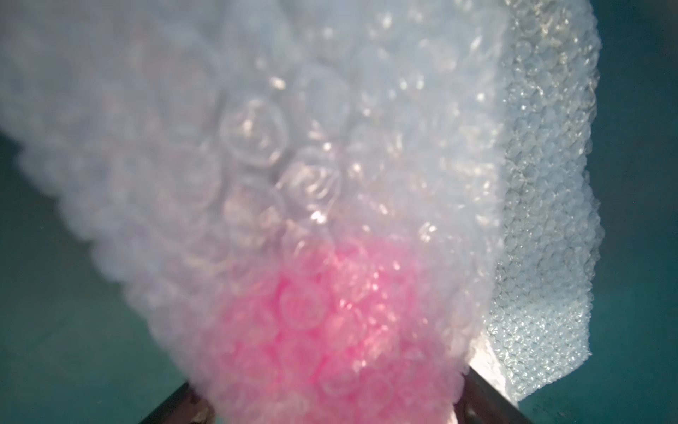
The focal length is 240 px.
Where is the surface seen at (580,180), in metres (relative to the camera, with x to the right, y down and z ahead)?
(0.149, -0.021, 0.144)

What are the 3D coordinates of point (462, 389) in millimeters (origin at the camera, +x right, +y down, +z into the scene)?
(42, 54, 79)

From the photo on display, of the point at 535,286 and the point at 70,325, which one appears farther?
the point at 535,286

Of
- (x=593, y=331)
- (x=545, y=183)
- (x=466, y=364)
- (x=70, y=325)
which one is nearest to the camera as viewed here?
(x=466, y=364)

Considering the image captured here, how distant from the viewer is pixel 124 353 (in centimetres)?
12.6

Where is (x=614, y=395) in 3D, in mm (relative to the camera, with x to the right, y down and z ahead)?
(270, 161, 228)

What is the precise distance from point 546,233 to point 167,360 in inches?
9.38

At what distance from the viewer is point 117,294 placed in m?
0.119

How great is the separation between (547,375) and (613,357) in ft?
0.242

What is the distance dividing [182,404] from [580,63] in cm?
21.8

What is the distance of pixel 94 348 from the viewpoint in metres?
0.122

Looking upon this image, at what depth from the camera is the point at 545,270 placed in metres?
0.163

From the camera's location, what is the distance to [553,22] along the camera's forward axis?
11.3cm

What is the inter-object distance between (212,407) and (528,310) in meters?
0.204

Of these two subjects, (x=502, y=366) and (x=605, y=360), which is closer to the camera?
(x=502, y=366)

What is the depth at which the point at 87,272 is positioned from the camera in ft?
0.374

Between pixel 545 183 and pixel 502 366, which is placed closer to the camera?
pixel 545 183

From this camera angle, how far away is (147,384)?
13.2cm

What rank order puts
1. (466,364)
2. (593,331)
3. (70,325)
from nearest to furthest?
1. (466,364)
2. (70,325)
3. (593,331)

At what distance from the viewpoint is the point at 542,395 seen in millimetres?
204

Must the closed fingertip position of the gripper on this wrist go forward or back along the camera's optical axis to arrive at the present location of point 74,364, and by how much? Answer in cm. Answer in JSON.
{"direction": "forward", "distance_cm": 2.7}

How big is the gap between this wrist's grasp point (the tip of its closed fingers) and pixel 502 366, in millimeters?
165

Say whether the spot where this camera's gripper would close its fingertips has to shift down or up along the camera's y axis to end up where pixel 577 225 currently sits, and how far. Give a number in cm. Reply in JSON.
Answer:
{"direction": "up", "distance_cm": 4.5}

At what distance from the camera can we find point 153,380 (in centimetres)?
13.3

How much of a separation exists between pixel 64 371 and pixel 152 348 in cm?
4.2

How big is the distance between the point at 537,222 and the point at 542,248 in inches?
0.85

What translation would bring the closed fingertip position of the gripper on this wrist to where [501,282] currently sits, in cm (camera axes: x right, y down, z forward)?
(11.0, -0.9, 6.2)
